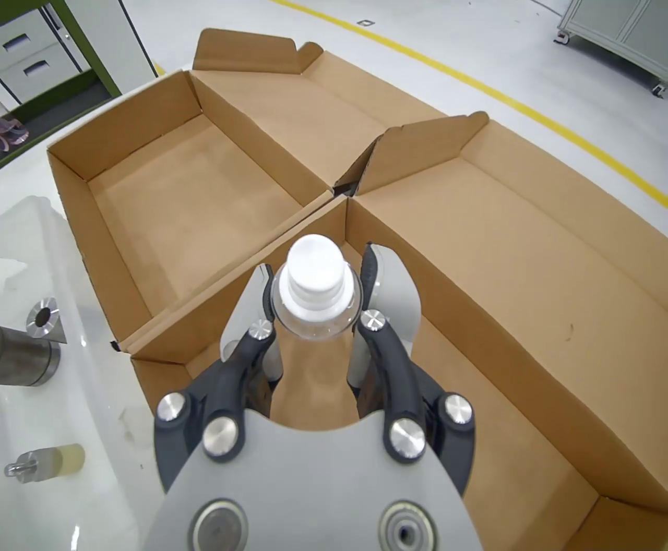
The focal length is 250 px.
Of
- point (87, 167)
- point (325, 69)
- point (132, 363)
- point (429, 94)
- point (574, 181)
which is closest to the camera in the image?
point (132, 363)

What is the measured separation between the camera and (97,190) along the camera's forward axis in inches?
13.26

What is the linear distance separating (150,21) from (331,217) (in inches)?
137.67

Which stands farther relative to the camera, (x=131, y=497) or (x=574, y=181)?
(x=574, y=181)

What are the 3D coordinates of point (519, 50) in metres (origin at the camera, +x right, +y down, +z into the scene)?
(1.452, -1.615, 1.683)

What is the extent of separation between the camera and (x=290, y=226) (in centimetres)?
21.2

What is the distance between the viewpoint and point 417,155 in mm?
249

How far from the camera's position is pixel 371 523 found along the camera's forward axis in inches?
1.77

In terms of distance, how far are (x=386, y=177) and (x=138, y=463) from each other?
0.895 feet

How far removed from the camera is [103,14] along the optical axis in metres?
1.100

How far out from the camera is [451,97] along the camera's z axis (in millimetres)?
1376

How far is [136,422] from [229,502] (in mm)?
144

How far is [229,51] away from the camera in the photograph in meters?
0.353

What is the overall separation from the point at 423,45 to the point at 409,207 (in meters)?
2.211

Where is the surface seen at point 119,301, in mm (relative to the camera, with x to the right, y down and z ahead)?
(-187, 32, 219)

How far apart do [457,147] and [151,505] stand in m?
0.417

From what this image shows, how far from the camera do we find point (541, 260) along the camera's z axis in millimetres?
219

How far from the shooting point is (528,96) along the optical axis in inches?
54.98

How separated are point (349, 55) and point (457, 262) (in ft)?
6.698

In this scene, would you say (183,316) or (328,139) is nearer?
(183,316)

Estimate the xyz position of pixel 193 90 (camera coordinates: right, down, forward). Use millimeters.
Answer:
(-199, -265, 361)

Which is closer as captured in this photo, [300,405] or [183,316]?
[183,316]

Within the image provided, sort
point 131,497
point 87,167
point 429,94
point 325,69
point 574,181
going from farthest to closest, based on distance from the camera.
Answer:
1. point 429,94
2. point 325,69
3. point 87,167
4. point 574,181
5. point 131,497
